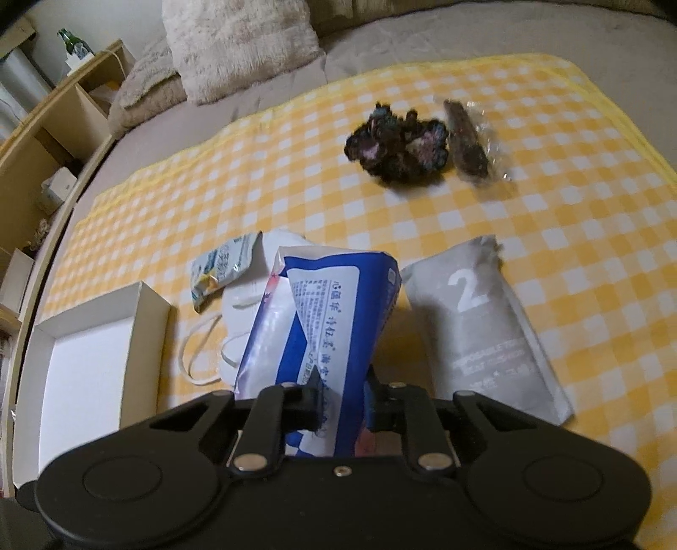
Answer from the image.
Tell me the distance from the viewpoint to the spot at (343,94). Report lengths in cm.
38.3 centimeters.
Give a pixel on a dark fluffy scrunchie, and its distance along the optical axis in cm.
(397,143), 24.0 centimeters
